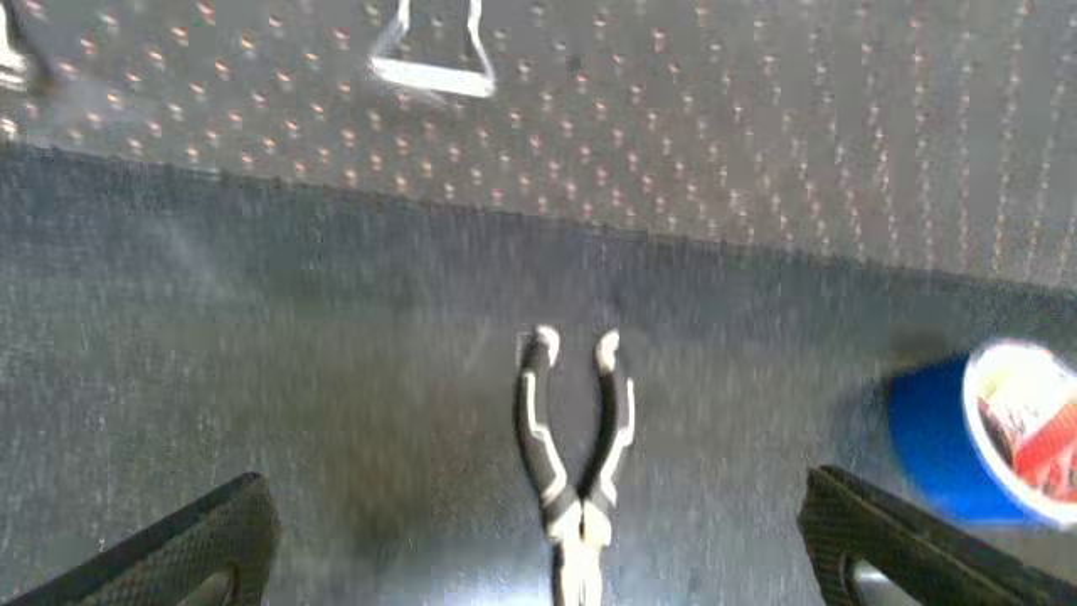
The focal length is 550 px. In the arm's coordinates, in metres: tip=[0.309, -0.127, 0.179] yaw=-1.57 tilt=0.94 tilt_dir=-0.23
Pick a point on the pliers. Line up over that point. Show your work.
Pliers: pixel (578, 519)
Going straight down, the gripper lands at: (438, 533)
Error right in the image ≈ 0.065 m
Error up in the image ≈ 0.009 m
Image right, in the arm's axes = (cos(yaw), sin(yaw)) = (cos(-1.57), sin(-1.57)) = (0.001, -1.000)
Image up, in the arm's axes = (-sin(yaw), cos(yaw)) = (1.000, 0.001)
Move = error right × image right + error up × image up = 0.065 × (0.001, -1.000) + 0.009 × (1.000, 0.001) = (0.009, -0.065) m
Goal = tip + move = (0.309, -0.127) + (0.009, -0.065) = (0.318, -0.192) m
Distance to move = √(0.009² + (-0.065)²) = 0.066 m
Already lined up (within 0.02 m)? 0.066 ≥ 0.02, so no
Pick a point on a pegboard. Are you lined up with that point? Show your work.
Pegboard: pixel (820, 127)
Going straight down, the gripper lands at: (438, 533)
Error right in the image ≈ 0.156 m
Error up in the image ≈ 0.187 m
Image right, in the arm's axes = (cos(yaw), sin(yaw)) = (cos(-1.57), sin(-1.57)) = (0.001, -1.000)
Image up, in the arm's axes = (-sin(yaw), cos(yaw)) = (1.000, 0.001)
Move = error right × image right + error up × image up = 0.156 × (0.001, -1.000) + 0.187 × (1.000, 0.001) = (0.187, -0.156) m
Goal = tip + move = (0.309, -0.127) + (0.187, -0.156) = (0.496, -0.283) m
Distance to move = √(0.187² + (-0.156)²) = 0.244 m
Lined up (within 0.02 m)? 0.244 ≥ 0.02, so no
